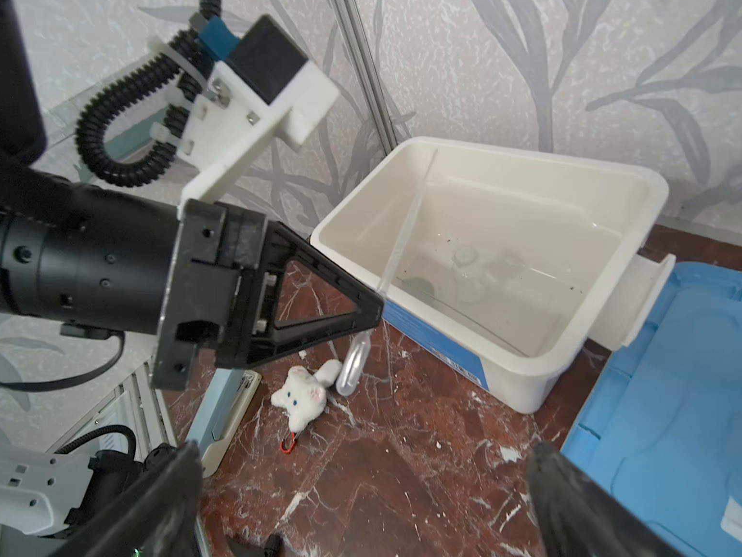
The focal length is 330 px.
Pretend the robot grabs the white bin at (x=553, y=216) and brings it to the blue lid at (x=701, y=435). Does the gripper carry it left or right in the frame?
Right.
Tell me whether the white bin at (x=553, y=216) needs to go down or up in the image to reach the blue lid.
Down.
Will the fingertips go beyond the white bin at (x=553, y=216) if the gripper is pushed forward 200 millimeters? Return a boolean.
False
